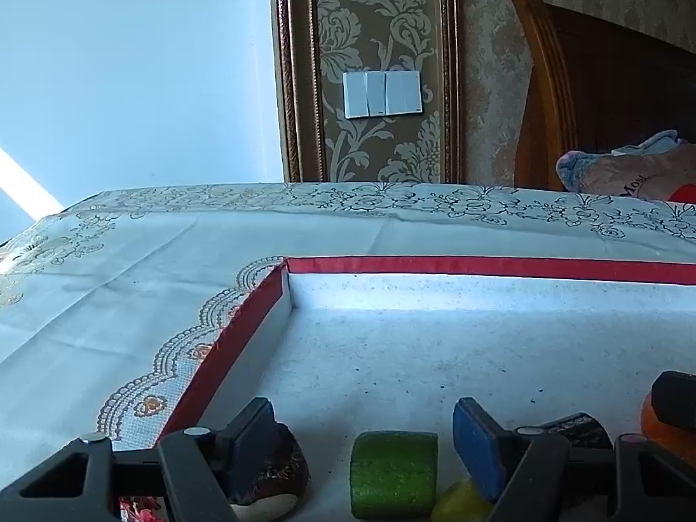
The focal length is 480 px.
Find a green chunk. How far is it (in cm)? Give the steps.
Pixel: (392, 477)
Edges: (349, 474), (436, 474)
Size in the image = 436 - 349 = 87 px
Actual size: about 2.9 cm
Depth = focal length * actual size / size in the image = 480 * 2.9 / 87 = 16.0 cm
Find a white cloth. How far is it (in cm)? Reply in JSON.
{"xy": [11, 357], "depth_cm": 26.4}
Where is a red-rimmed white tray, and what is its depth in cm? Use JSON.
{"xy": [349, 345], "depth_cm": 27.0}
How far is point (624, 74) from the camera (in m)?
1.171
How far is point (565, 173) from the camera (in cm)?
102.8
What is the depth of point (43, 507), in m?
0.060
